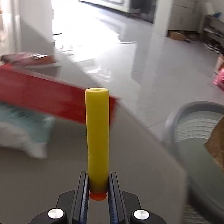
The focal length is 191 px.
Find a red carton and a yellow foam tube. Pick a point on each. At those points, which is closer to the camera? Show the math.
Red carton: pixel (23, 86), depth ≈ 18.3 cm
Yellow foam tube: pixel (96, 136), depth ≈ 10.2 cm
Comparison: 10.2 < 18.3
Closer: yellow foam tube
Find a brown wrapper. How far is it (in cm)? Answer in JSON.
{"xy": [26, 58], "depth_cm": 32.1}
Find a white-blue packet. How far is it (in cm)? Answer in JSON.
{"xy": [5, 127], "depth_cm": 16.6}
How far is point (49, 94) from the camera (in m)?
0.185
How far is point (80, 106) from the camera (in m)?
0.189
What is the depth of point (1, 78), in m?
0.180
